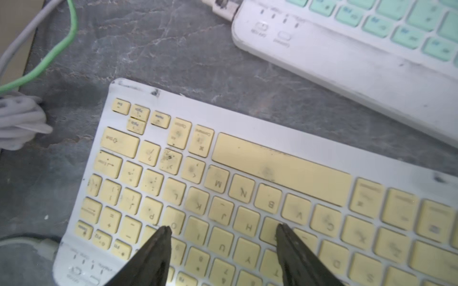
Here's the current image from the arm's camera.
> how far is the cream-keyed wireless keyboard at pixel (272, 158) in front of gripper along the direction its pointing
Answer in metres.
around 0.023 m
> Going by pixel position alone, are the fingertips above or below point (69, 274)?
above
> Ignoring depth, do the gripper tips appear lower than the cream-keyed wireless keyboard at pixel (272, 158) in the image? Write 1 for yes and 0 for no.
1
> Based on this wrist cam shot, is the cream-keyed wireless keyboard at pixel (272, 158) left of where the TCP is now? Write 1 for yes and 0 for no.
0
